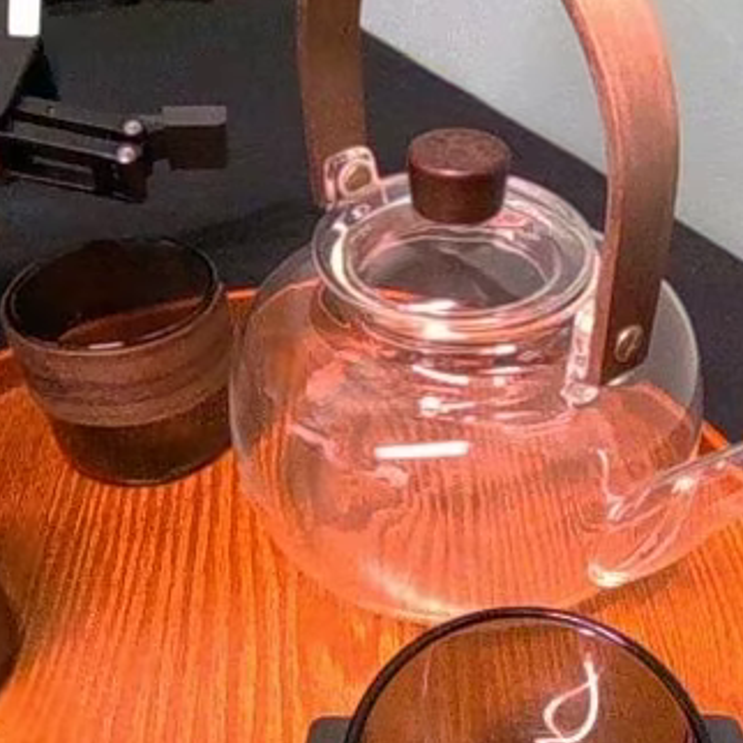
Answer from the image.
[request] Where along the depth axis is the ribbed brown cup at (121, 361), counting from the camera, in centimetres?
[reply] ~27.8 centimetres
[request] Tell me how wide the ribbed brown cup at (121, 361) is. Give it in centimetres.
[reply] ~6.8 centimetres
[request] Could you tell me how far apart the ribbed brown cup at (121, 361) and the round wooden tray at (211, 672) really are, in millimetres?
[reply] ~99 millimetres
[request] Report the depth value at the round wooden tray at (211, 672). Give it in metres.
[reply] ~0.260 metres
